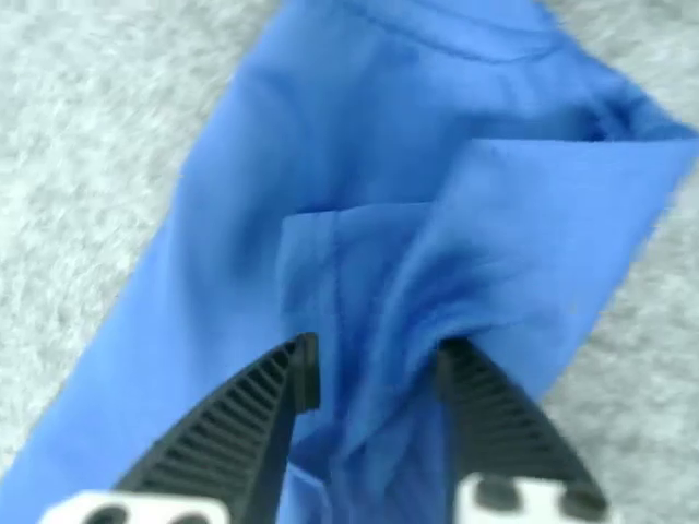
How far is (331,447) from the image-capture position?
0.133 m

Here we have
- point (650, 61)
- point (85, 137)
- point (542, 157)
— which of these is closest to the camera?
point (542, 157)

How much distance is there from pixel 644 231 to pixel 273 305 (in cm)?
9.4

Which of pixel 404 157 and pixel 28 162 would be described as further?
pixel 28 162

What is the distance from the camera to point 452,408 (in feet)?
0.317

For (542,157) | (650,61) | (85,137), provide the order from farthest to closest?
(85,137)
(650,61)
(542,157)

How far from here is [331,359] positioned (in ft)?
0.432

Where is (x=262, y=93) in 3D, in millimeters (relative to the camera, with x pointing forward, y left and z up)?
(130, 22, 45)

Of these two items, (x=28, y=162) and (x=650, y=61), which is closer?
(x=650, y=61)

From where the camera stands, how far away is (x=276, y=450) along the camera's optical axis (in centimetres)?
9.9

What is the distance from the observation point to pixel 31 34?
167mm

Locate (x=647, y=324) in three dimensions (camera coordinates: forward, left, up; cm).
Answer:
(13.9, -8.4, -1.7)

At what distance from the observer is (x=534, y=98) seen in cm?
12.4

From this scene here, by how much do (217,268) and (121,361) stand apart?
0.053 m

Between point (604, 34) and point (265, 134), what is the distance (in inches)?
3.81

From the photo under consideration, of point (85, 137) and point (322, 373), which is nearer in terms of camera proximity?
point (322, 373)

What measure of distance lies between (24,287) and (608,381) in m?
0.192

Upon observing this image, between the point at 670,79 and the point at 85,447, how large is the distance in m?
0.212

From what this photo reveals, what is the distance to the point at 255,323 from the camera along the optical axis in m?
0.139

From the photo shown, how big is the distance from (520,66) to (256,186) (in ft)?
0.247

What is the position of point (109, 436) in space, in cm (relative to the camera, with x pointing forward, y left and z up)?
(16.5, 7.9, -5.8)

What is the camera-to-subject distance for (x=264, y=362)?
0.115 metres

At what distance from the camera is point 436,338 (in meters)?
0.121
